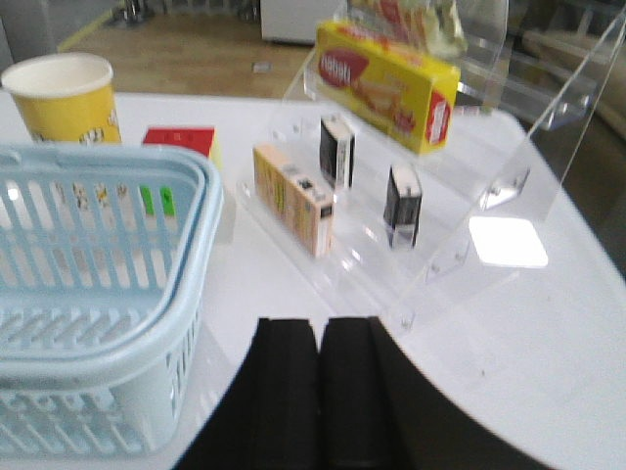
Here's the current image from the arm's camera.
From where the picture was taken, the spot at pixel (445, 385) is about 45.9 cm away.
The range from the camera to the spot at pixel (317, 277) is 56.1 cm.
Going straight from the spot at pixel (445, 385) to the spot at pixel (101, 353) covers 32.5 cm.
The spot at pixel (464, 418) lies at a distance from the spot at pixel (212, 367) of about 41.6 cm.
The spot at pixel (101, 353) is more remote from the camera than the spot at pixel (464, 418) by 17.7 cm.
